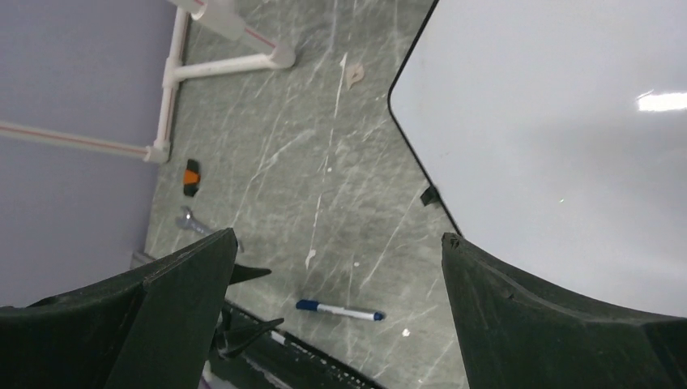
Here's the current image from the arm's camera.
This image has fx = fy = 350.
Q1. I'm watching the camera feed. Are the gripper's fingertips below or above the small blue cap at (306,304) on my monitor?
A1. above

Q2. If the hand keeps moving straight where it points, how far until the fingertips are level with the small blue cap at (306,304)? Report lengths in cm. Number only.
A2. 12.3

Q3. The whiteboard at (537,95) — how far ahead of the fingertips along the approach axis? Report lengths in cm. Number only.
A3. 15.1

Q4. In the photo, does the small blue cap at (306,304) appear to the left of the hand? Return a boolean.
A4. true

